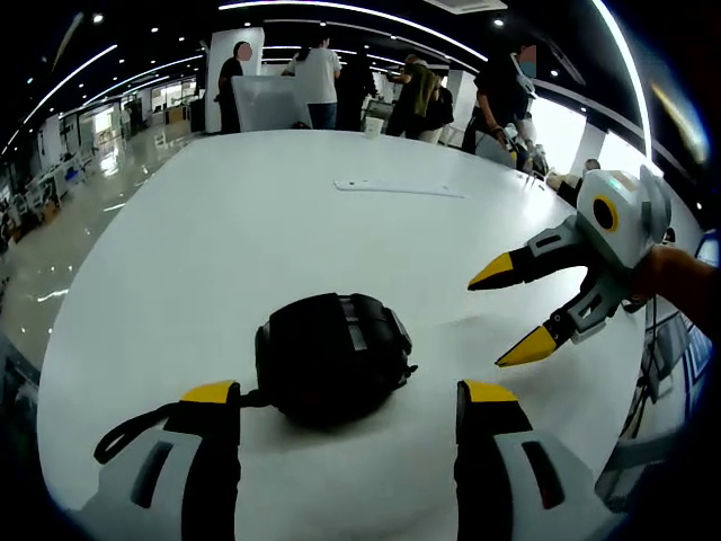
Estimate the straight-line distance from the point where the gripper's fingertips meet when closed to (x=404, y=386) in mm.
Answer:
78

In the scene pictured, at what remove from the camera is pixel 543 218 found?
0.601m

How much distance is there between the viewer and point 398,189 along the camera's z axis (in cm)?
45.7

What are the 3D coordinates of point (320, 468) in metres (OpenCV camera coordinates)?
(-0.024, 0.132, 0.121)

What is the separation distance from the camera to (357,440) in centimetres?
14.1

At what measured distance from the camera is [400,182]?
49.8 centimetres

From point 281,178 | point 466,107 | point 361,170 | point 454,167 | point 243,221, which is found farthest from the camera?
point 466,107

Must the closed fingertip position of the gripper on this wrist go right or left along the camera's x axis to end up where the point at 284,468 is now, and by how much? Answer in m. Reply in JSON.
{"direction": "left", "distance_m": 0.053}

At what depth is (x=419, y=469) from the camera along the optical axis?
0.125 metres

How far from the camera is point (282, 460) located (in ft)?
0.396

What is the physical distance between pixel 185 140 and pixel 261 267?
4.907m

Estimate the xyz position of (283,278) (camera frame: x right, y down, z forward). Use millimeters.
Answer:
(-76, 4, 240)

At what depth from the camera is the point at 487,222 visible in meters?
0.435

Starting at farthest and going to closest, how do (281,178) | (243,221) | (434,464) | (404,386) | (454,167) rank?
1. (454,167)
2. (281,178)
3. (243,221)
4. (404,386)
5. (434,464)

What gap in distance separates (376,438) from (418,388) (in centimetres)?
5.5

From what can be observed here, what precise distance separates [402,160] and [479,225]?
0.358 m

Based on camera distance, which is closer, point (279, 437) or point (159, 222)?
point (279, 437)

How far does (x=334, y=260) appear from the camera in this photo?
0.889 feet

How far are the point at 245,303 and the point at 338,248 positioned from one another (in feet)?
0.430

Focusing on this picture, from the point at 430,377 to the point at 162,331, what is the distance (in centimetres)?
25.3

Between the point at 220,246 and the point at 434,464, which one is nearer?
the point at 434,464

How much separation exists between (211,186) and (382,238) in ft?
1.161

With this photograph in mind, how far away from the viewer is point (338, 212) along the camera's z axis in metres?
0.354

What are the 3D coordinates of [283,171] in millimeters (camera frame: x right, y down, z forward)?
(-156, -220, 458)

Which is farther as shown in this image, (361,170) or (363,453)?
(361,170)

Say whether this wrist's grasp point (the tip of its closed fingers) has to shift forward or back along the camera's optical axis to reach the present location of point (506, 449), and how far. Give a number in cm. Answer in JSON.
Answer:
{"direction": "back", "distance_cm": 6.5}

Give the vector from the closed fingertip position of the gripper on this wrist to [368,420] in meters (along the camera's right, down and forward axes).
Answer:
(0.006, 0.050, 0.036)
